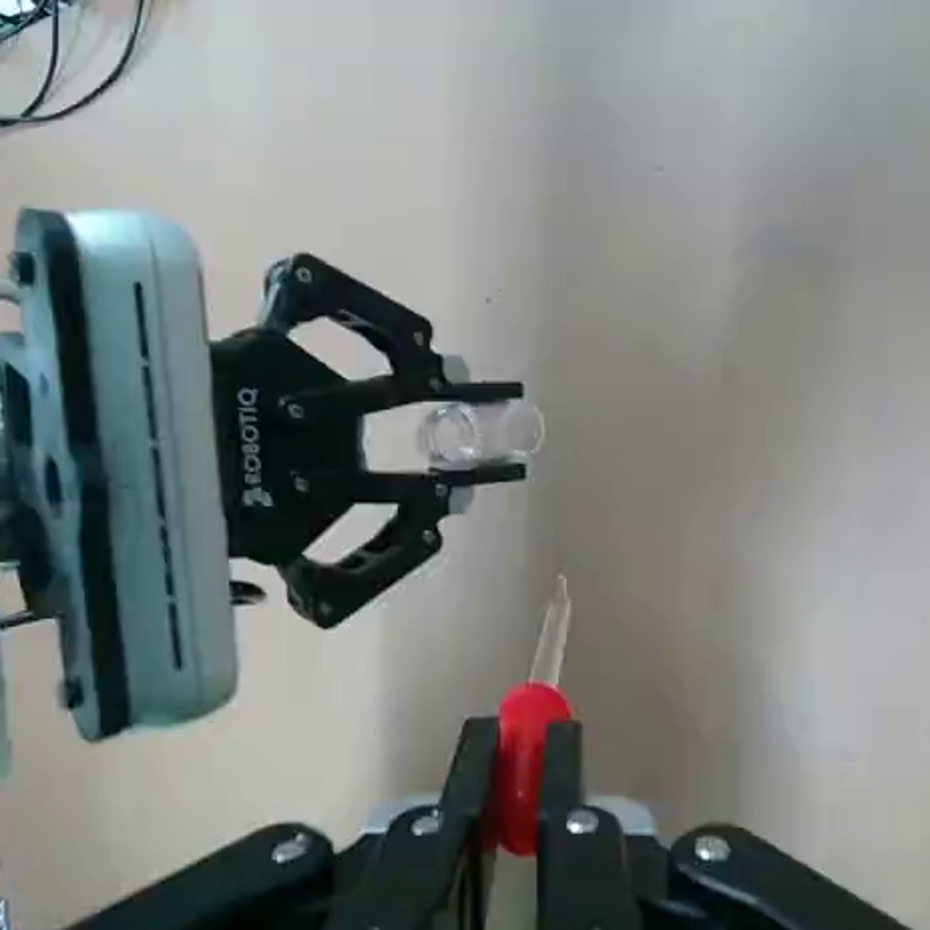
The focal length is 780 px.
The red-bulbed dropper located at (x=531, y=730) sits 1 cm from the gripper's fingertips.
